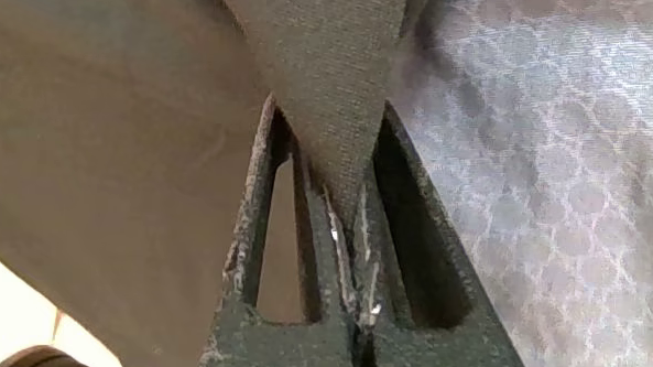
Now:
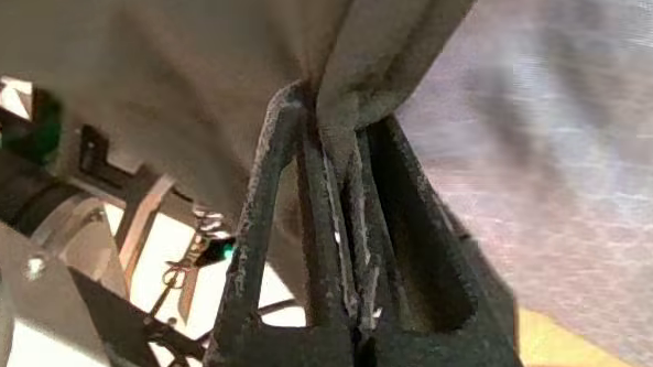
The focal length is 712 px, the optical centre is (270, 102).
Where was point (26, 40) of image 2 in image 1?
[144, 365]
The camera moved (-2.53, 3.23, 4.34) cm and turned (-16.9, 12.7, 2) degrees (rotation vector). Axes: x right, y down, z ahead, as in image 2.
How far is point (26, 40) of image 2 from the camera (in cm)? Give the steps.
Same point in image 1: (144, 365)
Lens distortion: small
Corrected for the turn = (144, 365) rotated by (16.9, -12.7, -2) degrees = (-9, 159)
Parallax in y = 159 - 40 = 119 px
Pixels from centre = 159 - 102 = 57 px
Depth = (focal length × move down - pixels from centre × move ahead) / parallax = (712 × 3.23 - 57 × 4.34) / 119 = (2299.76 - 247.38) / 119 = 2052.38 / 119 = 17.2 cm
